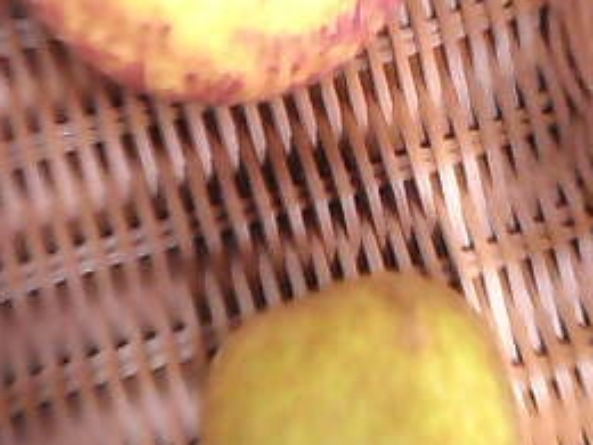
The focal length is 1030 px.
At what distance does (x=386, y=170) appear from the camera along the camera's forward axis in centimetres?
20.4

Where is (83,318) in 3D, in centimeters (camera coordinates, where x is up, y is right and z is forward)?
(-1.8, -4.0, 20.0)

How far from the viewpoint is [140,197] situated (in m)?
0.20

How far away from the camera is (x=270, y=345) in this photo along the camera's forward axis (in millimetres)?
153

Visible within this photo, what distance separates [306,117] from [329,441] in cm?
7.7

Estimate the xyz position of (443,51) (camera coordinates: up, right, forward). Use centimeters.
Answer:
(3.5, 3.0, 20.8)

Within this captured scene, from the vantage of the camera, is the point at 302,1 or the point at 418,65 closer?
the point at 302,1

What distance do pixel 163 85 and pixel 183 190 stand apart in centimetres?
4.2

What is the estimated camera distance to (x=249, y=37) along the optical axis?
0.498 feet

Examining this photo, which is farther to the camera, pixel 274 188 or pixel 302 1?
pixel 274 188

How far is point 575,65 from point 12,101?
0.359 feet

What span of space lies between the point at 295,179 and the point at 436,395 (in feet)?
0.22

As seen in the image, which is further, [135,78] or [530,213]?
[530,213]

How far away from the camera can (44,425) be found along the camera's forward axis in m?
0.20

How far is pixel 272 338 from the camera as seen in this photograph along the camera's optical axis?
0.15 meters

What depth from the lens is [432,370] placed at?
0.503 ft

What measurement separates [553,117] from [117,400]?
0.10m

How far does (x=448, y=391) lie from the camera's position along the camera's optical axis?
0.15 m

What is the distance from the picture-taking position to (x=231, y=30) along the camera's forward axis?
150 mm

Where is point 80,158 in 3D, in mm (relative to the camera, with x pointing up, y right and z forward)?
(12, -41, 203)
